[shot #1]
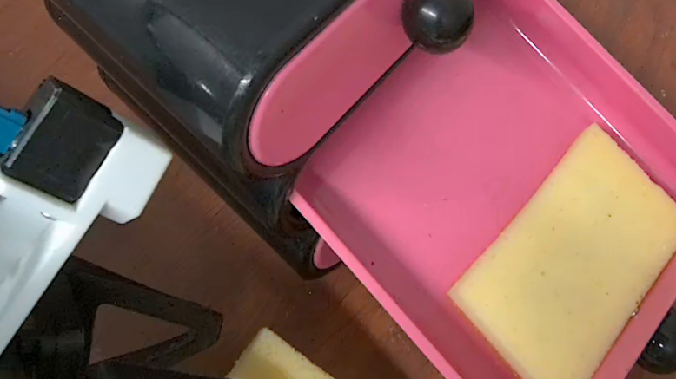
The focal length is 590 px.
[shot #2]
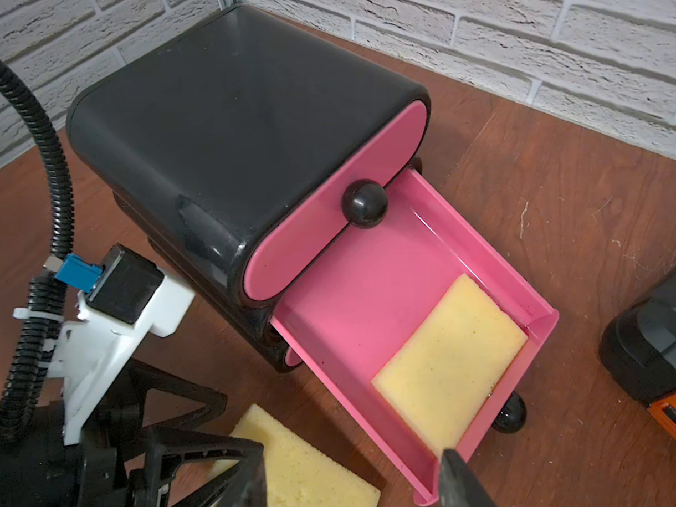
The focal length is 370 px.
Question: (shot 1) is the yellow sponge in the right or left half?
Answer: Right.

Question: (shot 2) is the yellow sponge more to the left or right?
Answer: Right.

